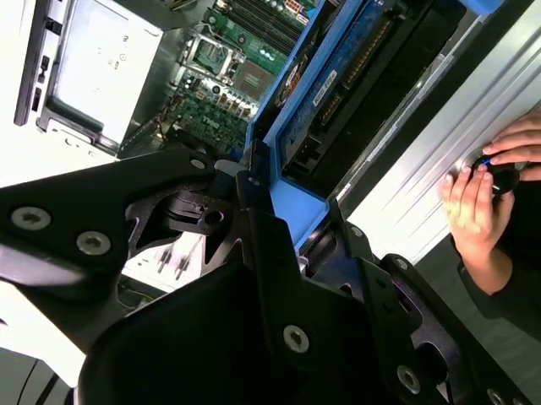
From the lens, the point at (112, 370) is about 5.3 cm away.
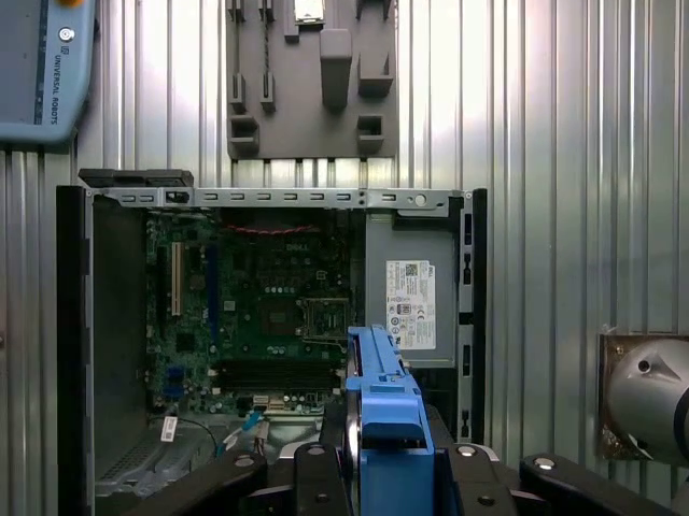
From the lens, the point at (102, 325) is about 38.2 cm away.
